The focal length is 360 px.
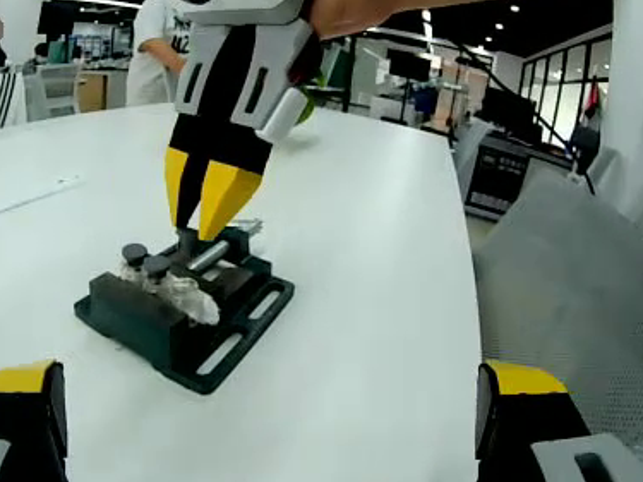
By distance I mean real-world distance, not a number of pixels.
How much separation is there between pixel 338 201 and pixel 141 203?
309mm

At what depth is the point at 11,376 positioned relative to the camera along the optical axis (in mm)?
67

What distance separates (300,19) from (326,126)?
45.40 inches

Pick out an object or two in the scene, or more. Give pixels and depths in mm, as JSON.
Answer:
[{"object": "vise", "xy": [220, 338], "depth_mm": 259}]

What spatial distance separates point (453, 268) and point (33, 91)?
1.263m

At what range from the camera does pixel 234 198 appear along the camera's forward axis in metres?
0.192

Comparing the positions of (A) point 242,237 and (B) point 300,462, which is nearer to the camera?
(B) point 300,462

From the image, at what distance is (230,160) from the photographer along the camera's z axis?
0.186m

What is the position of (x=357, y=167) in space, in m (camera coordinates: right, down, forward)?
(0.085, -0.168, 0.823)

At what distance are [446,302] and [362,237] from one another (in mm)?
154

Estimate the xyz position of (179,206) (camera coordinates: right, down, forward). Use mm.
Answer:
(-84, -20, 203)

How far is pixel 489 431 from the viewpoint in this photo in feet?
0.257

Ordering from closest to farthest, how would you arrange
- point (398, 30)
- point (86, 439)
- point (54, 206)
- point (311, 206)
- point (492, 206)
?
point (86, 439), point (54, 206), point (311, 206), point (492, 206), point (398, 30)

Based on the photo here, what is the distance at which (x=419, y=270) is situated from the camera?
43.3 cm

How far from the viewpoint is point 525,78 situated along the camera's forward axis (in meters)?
5.109

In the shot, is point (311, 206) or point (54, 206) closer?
point (54, 206)

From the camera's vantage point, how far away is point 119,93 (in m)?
3.811

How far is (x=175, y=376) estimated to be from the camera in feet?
0.700
